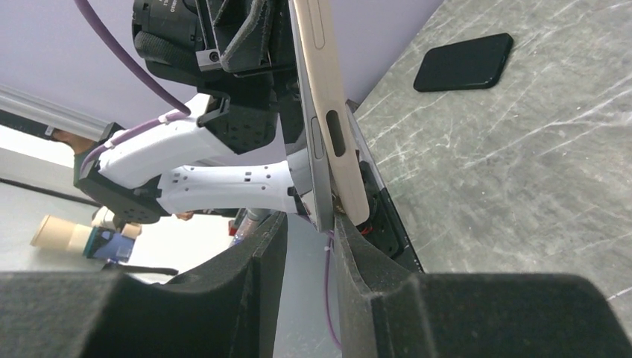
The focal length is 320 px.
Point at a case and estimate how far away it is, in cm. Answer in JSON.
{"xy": [337, 127], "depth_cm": 12.2}
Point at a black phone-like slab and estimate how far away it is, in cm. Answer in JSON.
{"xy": [463, 62], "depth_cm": 46.4}
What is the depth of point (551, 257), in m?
0.301
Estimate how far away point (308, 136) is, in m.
0.123
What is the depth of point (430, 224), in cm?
43.0
